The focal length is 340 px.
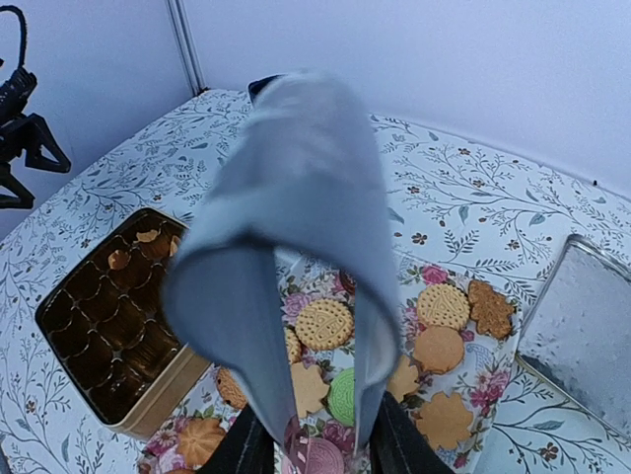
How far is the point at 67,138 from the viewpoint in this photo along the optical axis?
553mm

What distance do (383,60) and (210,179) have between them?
1.090 ft

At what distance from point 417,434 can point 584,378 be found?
0.864 ft

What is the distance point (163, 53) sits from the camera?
668 mm

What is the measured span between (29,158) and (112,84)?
1.295 ft

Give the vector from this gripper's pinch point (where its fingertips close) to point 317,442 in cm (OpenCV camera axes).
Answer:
(-0.1, 9.4, 11.3)

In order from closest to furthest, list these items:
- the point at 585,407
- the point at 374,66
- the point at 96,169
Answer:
the point at 585,407, the point at 374,66, the point at 96,169

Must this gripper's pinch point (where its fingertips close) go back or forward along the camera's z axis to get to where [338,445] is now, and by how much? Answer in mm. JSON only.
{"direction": "forward", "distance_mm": 111}

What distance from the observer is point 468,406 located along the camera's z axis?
214mm

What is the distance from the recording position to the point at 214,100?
2.233 feet

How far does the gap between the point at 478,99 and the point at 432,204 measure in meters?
0.214

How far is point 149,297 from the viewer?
283 mm

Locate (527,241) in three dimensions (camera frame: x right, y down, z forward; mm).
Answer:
(234, 7, 322)

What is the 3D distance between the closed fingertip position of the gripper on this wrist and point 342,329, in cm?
17.7

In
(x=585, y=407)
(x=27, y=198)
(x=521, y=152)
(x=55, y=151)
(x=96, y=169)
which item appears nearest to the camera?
(x=585, y=407)

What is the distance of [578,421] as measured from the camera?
0.187 m

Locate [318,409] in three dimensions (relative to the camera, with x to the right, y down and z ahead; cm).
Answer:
(0.2, 12.3, 21.6)

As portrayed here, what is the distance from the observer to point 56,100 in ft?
1.636

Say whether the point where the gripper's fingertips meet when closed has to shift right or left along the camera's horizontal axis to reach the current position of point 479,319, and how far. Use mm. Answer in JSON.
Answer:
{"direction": "right", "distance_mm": 136}

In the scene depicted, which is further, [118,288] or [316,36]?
[316,36]

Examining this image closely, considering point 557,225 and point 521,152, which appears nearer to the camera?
point 557,225

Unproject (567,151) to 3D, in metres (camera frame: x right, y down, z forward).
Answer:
(0.381, -0.127, 0.402)

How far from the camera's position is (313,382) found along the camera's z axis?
231 mm

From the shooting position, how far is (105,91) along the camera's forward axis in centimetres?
58.6

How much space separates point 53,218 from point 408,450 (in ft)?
2.036

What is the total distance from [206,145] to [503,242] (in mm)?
470

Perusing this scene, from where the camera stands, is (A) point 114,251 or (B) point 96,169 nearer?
(A) point 114,251
